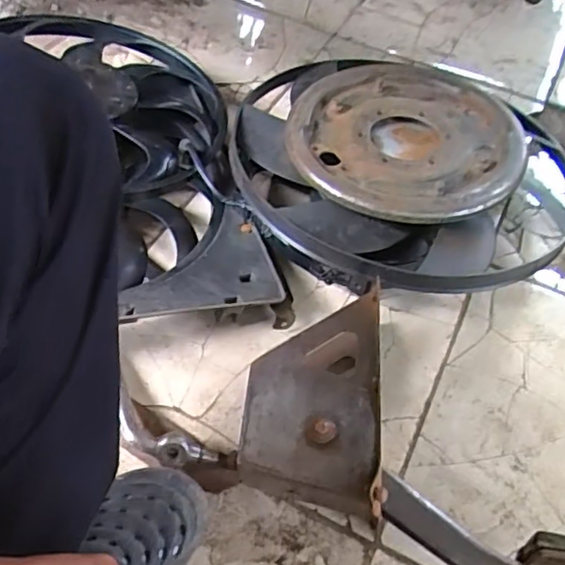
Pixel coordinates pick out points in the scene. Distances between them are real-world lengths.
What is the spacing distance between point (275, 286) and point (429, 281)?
0.573ft

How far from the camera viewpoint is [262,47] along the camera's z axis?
0.956m

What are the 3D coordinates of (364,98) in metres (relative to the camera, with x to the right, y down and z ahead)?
(0.105, -0.237, 0.749)

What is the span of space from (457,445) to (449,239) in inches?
8.71

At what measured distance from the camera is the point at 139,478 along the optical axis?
54.6 cm

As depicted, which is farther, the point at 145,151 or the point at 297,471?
the point at 145,151

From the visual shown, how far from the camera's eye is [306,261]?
0.673 metres

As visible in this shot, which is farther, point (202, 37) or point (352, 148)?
point (202, 37)

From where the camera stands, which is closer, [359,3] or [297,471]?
[297,471]

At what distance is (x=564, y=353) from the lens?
26.31 inches

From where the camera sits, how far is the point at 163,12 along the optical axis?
100.6 cm

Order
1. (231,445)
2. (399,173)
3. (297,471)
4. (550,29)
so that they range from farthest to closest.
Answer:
1. (550,29)
2. (399,173)
3. (231,445)
4. (297,471)

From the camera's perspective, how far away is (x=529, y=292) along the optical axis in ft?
2.370

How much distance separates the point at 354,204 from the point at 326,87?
7.42 inches

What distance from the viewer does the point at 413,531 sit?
50.6 centimetres

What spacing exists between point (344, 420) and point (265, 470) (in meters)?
0.087

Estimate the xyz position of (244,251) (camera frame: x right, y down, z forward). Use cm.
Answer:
(-4.6, -3.8, 70.4)

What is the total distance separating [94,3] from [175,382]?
0.750 meters

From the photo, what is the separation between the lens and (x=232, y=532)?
0.565m

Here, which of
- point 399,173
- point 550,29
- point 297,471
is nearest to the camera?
point 297,471

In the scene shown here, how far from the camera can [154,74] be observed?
821 mm

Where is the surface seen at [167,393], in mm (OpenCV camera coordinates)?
(-126, 121, 639)

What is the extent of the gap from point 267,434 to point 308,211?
0.251m
